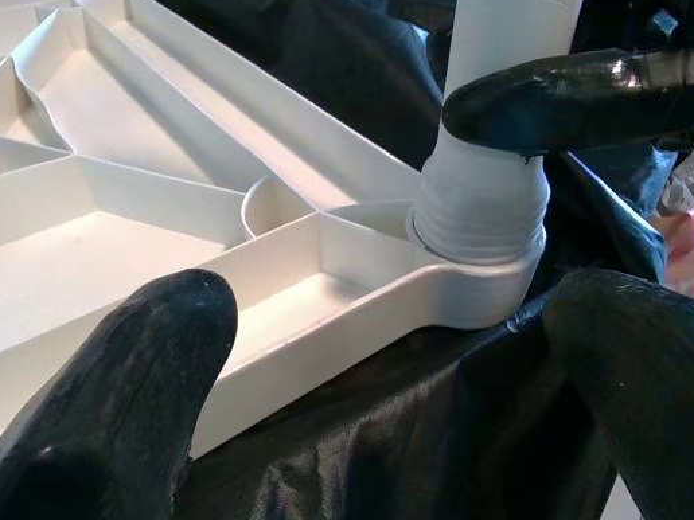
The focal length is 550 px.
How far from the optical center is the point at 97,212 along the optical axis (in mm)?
256

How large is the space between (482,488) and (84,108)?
0.312 metres

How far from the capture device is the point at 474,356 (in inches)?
7.72

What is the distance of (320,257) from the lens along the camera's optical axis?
0.739ft

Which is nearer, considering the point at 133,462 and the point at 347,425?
the point at 133,462

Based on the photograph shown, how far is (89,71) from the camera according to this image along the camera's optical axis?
0.374 m

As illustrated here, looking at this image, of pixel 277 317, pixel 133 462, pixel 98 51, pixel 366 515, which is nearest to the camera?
pixel 133 462

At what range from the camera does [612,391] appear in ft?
0.270

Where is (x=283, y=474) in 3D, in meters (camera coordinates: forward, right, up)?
(0.169, -0.019, -0.067)

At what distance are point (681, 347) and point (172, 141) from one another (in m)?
0.290

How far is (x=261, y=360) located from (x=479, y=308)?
88 mm

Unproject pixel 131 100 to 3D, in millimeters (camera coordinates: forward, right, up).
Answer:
(348, -139, 104)

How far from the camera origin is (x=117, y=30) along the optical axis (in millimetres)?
430

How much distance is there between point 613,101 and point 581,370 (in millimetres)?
89

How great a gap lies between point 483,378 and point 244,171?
0.153m

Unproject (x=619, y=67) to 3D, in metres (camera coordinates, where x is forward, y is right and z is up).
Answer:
(0.144, 0.074, 0.052)

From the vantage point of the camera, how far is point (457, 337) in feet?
0.693

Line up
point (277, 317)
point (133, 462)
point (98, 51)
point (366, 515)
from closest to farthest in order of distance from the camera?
point (133, 462) < point (366, 515) < point (277, 317) < point (98, 51)

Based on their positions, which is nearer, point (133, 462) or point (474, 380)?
point (133, 462)

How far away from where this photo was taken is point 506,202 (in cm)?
18.3

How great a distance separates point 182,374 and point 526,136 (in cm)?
12.1

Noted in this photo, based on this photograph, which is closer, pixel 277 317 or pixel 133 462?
pixel 133 462

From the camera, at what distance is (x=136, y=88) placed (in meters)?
0.355
